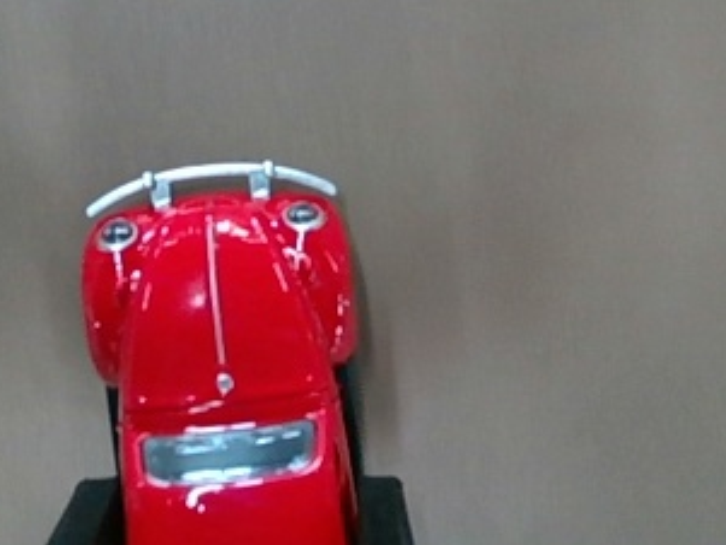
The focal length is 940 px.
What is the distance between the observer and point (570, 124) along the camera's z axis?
0.172 metres

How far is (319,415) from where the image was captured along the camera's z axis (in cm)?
13.7

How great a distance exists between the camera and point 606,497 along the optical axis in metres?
0.186

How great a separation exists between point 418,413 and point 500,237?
3.6 centimetres

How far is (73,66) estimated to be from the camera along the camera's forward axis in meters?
0.161

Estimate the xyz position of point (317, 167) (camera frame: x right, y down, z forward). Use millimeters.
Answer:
(-8, -19, 169)

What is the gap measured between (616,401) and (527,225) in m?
0.038

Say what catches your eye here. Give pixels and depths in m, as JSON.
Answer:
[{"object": "red beetle toy", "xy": [227, 481], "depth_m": 0.132}]

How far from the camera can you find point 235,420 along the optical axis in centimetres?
13.3

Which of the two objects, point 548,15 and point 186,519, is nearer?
point 186,519

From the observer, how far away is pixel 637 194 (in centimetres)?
17.6

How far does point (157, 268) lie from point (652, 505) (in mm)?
109

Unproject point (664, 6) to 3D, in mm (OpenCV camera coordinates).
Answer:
(55, -49, 170)

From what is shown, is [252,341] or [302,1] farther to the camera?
[302,1]

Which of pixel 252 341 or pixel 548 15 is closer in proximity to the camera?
pixel 252 341

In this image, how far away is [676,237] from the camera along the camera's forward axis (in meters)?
0.178

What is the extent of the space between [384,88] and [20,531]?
0.107m

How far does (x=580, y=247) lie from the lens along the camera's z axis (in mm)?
177
